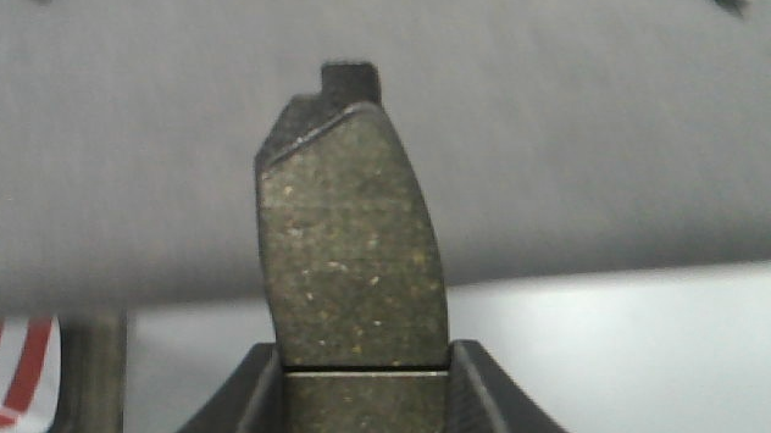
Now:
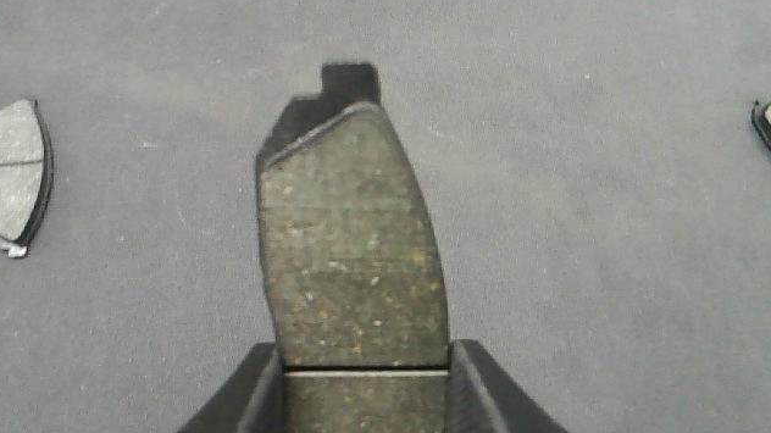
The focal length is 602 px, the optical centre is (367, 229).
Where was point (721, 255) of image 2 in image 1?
[637, 31]
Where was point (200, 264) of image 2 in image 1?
[194, 15]
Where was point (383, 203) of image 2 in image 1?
moved
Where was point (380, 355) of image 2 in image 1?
moved
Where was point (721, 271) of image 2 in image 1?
[636, 42]
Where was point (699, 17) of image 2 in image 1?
out of view
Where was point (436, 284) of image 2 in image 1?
moved
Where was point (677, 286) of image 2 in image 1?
[597, 51]
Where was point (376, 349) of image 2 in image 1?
moved
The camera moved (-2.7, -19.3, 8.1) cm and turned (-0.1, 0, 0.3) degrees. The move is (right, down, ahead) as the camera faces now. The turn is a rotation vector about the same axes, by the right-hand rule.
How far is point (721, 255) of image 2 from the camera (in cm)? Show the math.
In image 1: (637, 31)
Lens distortion: small
Without the rotation = (637, 31) rotated by (0.1, 0, -0.3) degrees = (636, 28)
Shift in y = 28 − 255 = -227 px
Pixels from centre = 28 − 229 = -201 px
Depth = (focal length × move down − pixels from centre × move ahead) / shift = (602 × (-19.3) − (-201) × 8.1) / (-227) = (-11618.6 − (-1628.1)) / (-227) = -9990.5 / (-227) = 44.0 cm
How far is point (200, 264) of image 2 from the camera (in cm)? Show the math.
In image 1: (194, 15)
Lens distortion: small
Without the rotation = (194, 15) rotated by (0.1, 0, -0.3) degrees = (193, 15)
Shift in y = 15 − 264 = -249 px
Pixels from centre = 15 − 229 = -214 px
Depth = (focal length × move down − pixels from centre × move ahead) / shift = (602 × (-19.3) − (-214) × 8.1) / (-249) = (-11618.6 − (-1733.4)) / (-249) = -9885.2 / (-249) = 39.7 cm
